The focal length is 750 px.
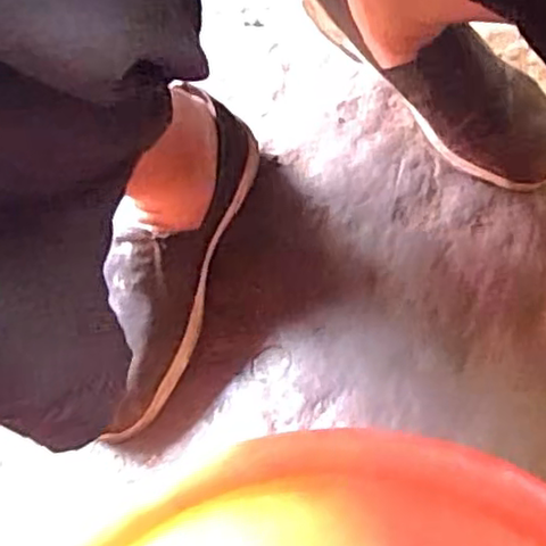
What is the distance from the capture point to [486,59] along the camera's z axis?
2.004 feet

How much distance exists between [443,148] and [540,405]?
0.247 m

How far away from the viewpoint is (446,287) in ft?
1.858

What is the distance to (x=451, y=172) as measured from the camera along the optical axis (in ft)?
2.052

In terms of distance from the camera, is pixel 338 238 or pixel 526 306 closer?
pixel 526 306

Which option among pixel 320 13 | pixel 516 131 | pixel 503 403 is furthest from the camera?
pixel 320 13

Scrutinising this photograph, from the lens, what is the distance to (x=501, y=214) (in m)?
0.594

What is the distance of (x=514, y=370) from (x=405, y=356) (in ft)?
0.262

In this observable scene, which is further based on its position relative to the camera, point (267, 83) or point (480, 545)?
point (267, 83)

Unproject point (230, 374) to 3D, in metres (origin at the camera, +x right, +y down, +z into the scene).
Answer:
(-0.029, 0.077, 0.569)

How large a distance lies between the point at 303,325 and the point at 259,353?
0.127 feet

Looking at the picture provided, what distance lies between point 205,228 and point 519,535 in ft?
1.062

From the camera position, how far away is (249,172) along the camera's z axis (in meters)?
0.634

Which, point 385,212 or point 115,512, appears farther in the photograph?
point 385,212

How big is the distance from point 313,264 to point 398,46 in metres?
0.186

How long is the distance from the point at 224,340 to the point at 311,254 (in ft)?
0.322

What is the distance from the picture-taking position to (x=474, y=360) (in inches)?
20.84

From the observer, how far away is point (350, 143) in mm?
667

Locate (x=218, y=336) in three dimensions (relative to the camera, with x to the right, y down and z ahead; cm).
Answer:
(-3.9, 5.0, 59.3)

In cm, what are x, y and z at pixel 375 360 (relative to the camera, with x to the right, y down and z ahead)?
(7.8, 6.4, 54.5)

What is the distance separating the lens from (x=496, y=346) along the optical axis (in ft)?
1.744

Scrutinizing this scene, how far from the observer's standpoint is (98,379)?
34.2 cm

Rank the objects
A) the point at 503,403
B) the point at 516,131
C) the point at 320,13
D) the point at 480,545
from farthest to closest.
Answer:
the point at 320,13
the point at 516,131
the point at 503,403
the point at 480,545
